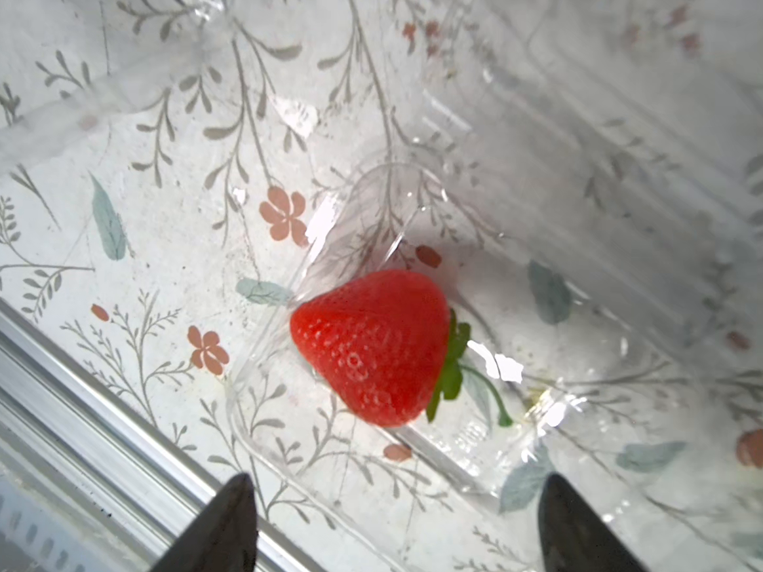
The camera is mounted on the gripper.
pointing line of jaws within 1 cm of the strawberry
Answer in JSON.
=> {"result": false}
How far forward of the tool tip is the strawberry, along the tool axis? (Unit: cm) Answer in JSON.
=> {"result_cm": 2.5}
